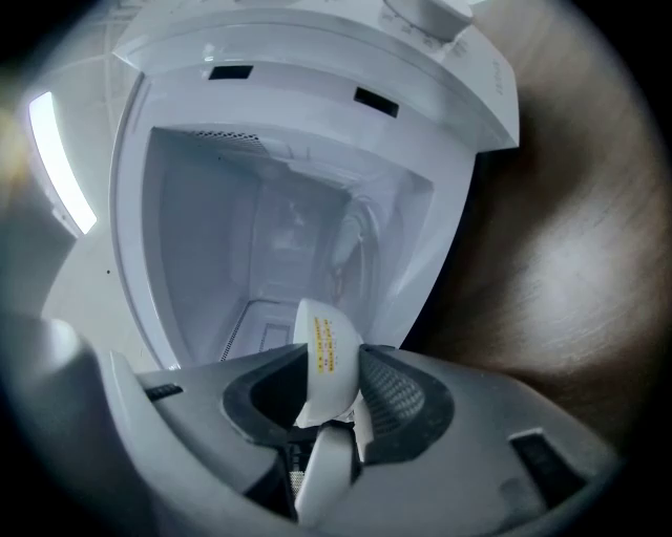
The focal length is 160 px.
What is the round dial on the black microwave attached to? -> The microwave is white, not black, and the dial is on its control panel.
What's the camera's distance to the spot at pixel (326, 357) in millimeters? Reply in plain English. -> The spot at pixel (326, 357) sits 94 mm from the camera.
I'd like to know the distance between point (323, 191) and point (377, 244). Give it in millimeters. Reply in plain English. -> The distance of point (323, 191) from point (377, 244) is about 223 mm.
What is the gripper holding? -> A curved white object with yellow markings
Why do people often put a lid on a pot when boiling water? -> A lid keeps heat in, so the water boils faster.
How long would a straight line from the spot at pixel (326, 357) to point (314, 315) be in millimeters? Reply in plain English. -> A string stretched from the spot at pixel (326, 357) to point (314, 315) would measure 30 mm.
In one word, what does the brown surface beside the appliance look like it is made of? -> Wood
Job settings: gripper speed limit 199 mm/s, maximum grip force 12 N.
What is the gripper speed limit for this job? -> The gripper speed limit is 199 mm/s.
